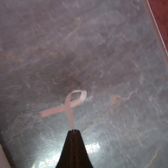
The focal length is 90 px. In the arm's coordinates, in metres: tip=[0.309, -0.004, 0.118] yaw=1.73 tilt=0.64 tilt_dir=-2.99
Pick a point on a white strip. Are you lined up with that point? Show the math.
White strip: pixel (68, 104)
Spot straight below the gripper: (73, 117)
Error right in the image ≈ -0.011 m
Error up in the image ≈ 0.024 m
Image right, in the arm's axes = (cos(yaw), sin(yaw)) = (cos(1.73), sin(1.73)) = (-0.159, 0.987)
Image up, in the arm's axes = (-sin(yaw), cos(yaw)) = (-0.987, -0.159)
Move = error right × image right + error up × image up = -0.011 × (-0.159, 0.987) + 0.024 × (-0.987, -0.159) = (-0.022, -0.015) m
Target = tip + move = (0.309, -0.004) + (-0.022, -0.015) = (0.287, -0.019) m
Length of the move = √((-0.022)² + (-0.015)²) = 0.027 m
Lined up (within 0.02 m)? 0.027 ≥ 0.02, so no
